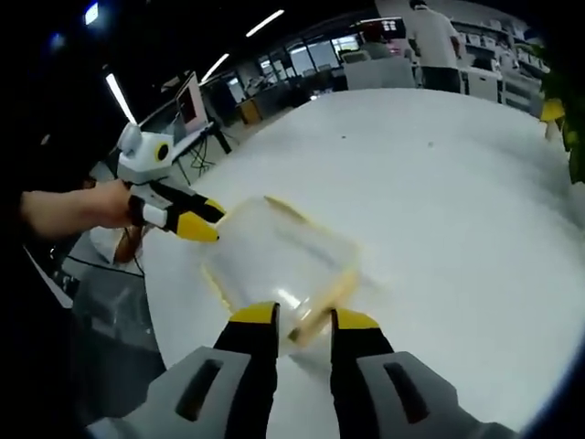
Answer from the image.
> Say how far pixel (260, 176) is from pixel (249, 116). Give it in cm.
463 centimetres.
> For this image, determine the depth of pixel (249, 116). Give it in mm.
4185 millimetres.
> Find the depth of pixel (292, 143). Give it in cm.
54 centimetres.
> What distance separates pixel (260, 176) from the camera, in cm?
46 centimetres.
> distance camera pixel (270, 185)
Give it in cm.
41 centimetres.
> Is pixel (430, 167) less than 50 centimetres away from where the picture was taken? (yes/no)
Yes.
